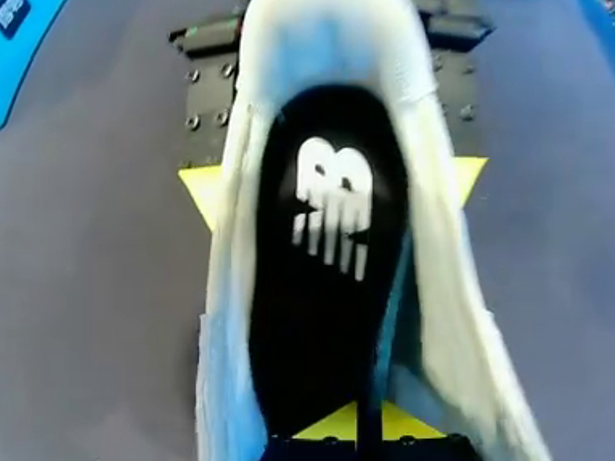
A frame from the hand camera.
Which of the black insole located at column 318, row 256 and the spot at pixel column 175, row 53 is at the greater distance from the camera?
The spot at pixel column 175, row 53
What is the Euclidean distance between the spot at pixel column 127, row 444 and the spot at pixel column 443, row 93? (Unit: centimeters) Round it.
Around 24 centimeters
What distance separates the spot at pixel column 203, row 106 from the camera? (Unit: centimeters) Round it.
Around 12 centimeters
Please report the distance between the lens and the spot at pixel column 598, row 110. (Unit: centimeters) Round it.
Around 18 centimeters
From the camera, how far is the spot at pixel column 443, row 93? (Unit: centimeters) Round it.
Around 11 centimeters
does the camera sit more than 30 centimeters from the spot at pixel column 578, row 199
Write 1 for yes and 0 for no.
0
